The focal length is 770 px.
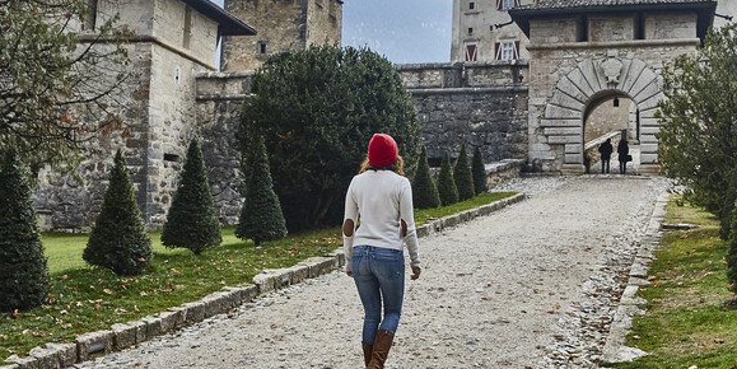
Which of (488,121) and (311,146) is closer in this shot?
(311,146)

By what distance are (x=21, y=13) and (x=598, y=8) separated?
61.4 feet

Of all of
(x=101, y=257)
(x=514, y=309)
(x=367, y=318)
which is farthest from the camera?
(x=101, y=257)

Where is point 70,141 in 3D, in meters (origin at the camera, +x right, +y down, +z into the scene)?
(-4.26, -0.63, 11.41)

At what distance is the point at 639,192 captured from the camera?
19.2m

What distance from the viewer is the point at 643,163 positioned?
23.8 meters

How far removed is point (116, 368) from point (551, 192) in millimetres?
15368

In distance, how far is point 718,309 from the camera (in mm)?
6845

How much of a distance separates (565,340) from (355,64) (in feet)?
31.3

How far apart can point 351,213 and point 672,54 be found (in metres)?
21.4

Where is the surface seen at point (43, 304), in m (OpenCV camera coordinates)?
(-3.04, 1.12, 7.58)

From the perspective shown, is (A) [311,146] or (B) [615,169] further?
(B) [615,169]

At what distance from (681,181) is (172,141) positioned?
53.6 ft

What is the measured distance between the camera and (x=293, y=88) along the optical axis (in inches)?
575

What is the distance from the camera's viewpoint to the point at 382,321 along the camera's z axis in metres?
5.16

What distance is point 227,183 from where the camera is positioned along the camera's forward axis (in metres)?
25.5

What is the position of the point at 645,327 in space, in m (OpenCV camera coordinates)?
(2.43, 1.25, 6.60)

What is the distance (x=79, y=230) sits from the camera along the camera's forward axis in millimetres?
23495

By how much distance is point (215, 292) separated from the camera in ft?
27.8

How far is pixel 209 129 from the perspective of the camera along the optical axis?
1010 inches

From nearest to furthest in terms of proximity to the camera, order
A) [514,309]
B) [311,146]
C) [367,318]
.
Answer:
[367,318] < [514,309] < [311,146]

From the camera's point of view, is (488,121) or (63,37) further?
(488,121)

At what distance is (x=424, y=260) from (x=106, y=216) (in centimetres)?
409
